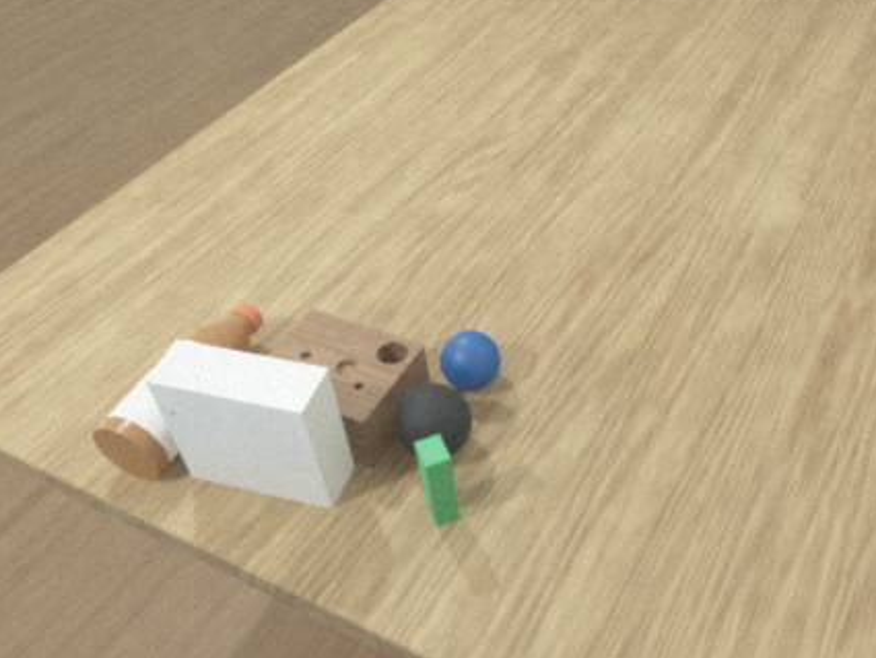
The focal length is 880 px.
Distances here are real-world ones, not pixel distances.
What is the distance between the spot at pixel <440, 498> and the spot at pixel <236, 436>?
Approx. 0.17 m.
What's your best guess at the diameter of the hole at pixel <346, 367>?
Approx. 0.02 m.
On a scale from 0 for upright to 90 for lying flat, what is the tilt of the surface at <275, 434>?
Approx. 0 deg.
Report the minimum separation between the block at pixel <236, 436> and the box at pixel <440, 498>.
Approx. 0.07 m.
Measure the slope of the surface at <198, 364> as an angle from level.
Approx. 0 deg.
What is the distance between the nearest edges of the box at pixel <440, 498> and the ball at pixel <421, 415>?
Approx. 0.02 m.
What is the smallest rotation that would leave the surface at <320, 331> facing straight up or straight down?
Approx. 0 deg.
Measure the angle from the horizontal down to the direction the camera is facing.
Approx. 43 deg.
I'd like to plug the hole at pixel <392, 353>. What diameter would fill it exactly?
Approx. 0.03 m.
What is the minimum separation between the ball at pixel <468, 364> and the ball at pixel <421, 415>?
Approx. 0.02 m.
